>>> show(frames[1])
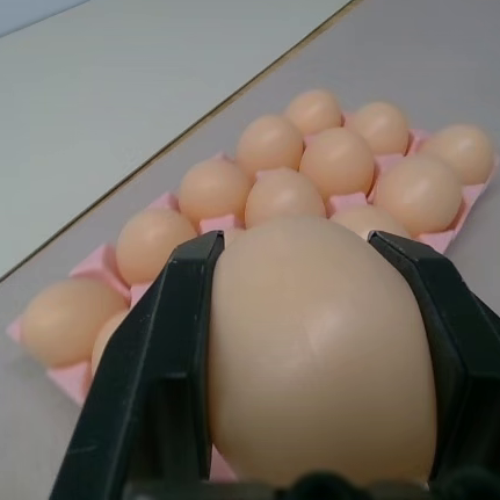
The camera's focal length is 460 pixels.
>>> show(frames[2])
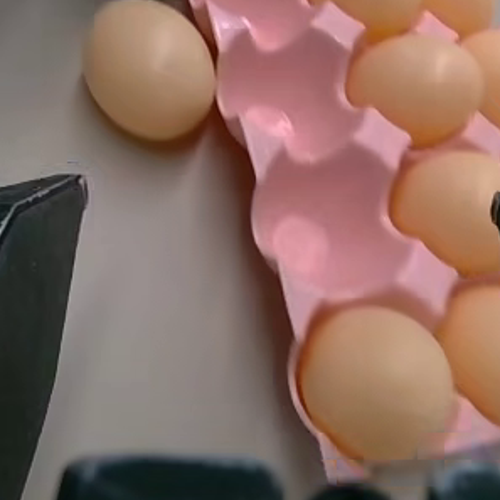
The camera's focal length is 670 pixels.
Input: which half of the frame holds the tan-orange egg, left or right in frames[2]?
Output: right
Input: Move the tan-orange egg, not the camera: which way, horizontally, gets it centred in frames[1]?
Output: right
